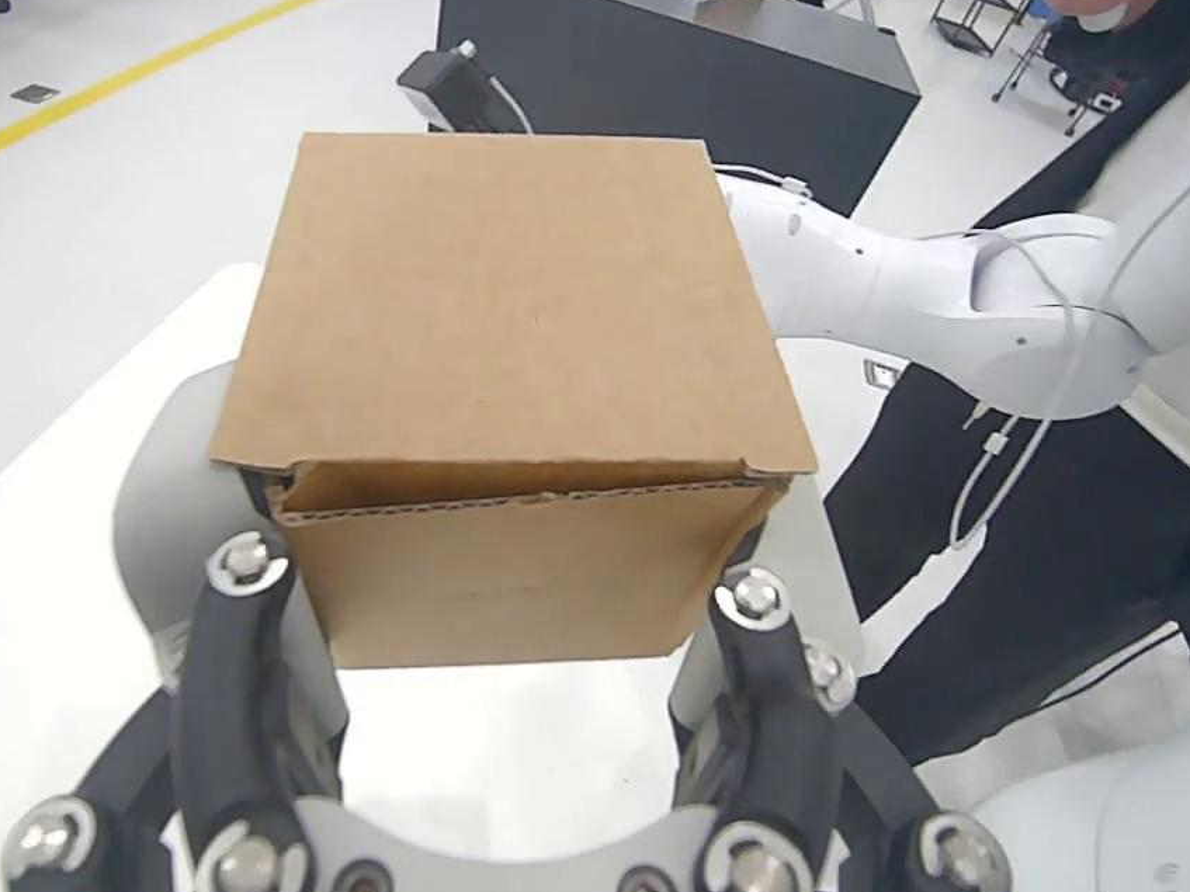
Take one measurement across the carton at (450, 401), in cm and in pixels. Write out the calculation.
Real span ≈ 8.1 cm
Endpoints: (224, 400), (797, 405)
Apparent span = √((797 − 224)² + (405 − 400)²) = 573 px
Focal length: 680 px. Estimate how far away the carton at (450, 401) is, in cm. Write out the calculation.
Distance from the camera = focal length × real span / apparent span = 680 × 8.1 / 573 = 9.6 cm
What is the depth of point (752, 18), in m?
1.048
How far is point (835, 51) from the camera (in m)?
1.011
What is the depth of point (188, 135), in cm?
223.5
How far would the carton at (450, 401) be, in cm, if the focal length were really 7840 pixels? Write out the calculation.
Distance from the camera = focal length × real span / apparent span = 7840 × 8.1 / 573 = 110.8 cm
